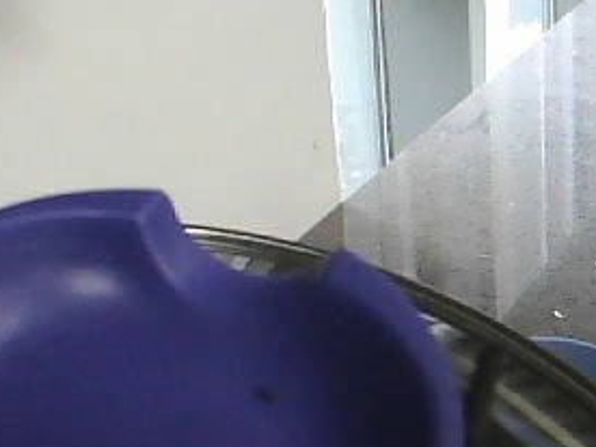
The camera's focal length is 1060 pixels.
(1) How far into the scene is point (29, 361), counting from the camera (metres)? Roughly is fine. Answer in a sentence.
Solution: In camera coordinates, point (29, 361) has a depth of 0.10 m.
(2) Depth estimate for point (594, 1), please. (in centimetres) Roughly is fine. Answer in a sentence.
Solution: Point (594, 1) is at a depth of 142 cm.
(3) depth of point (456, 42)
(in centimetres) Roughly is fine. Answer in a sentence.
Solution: Point (456, 42) is at a depth of 184 cm.
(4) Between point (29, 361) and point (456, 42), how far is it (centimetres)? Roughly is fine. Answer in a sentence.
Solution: Between point (456, 42) and point (29, 361), the distance is 179 cm.
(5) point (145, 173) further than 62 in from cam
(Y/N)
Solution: N
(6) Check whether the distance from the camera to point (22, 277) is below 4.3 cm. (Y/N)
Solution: N
